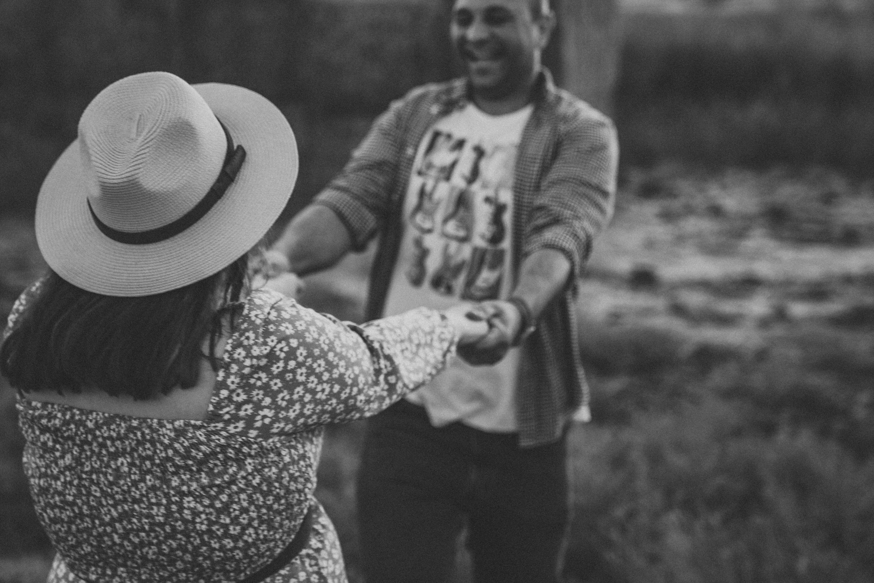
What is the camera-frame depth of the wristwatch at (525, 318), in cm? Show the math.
Opposite edges: (514, 296), (519, 345)
Real span across the view ≈ 7.8 cm
Span in pixels = √((519 − 514)² + (345 − 296)²) = 49 px
Focal length ≈ 1480 px
Distance = focal length × real span / span in pixels = 1480 × 7.8 / 49 = 235.6 cm
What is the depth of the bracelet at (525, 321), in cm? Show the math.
Opposite edges: (513, 295), (518, 345)
Real span across the view ≈ 7.9 cm
Span in pixels = √((518 − 513)² + (345 − 295)²) = 50 px
Distance = focal length × real span / span in pixels = 1480 × 7.9 / 50 = 233.8 cm
